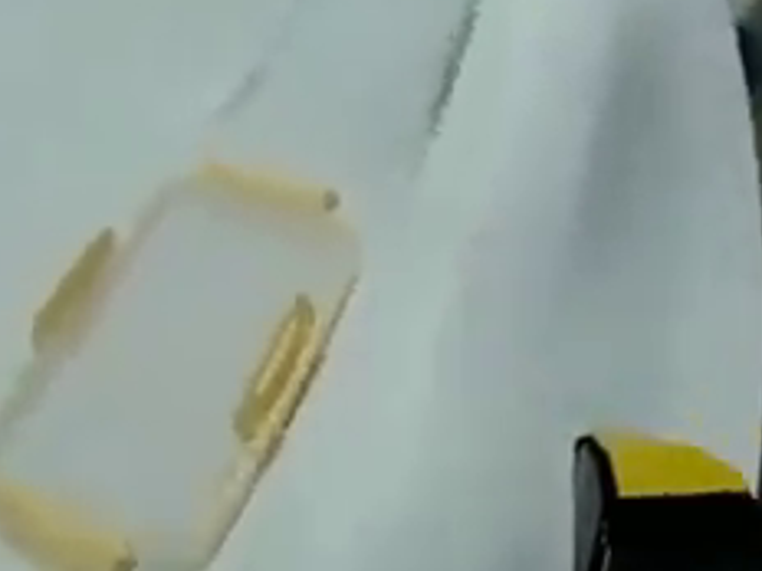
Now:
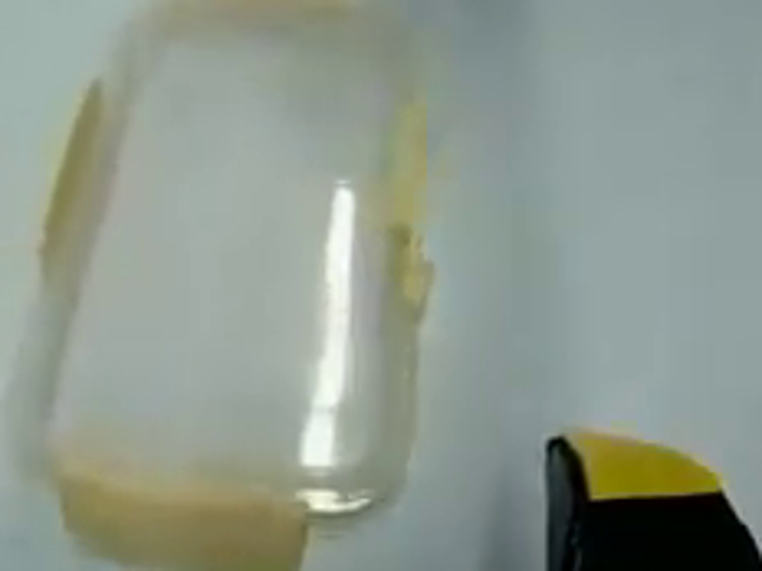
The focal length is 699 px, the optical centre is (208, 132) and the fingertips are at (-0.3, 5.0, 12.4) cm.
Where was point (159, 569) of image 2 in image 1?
out of view
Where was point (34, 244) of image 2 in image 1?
[29, 330]
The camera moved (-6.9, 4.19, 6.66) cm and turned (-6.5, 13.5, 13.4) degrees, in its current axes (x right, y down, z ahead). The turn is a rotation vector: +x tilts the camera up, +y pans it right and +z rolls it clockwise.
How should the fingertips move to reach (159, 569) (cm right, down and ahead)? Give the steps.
Same point in image 1: out of view, so can't triangulate
Depth by eye ≈ 15.4 cm
Right of the camera ≈ -1.3 cm
Down from the camera ≈ 11.3 cm
From the fingertips = (right, down, depth) − fingertips = (-1.3, 11.3, 15.4) − (-0.3, 5.0, 12.4) = (-1.0, 6.3, 3.0) cm
Between the fingers? no
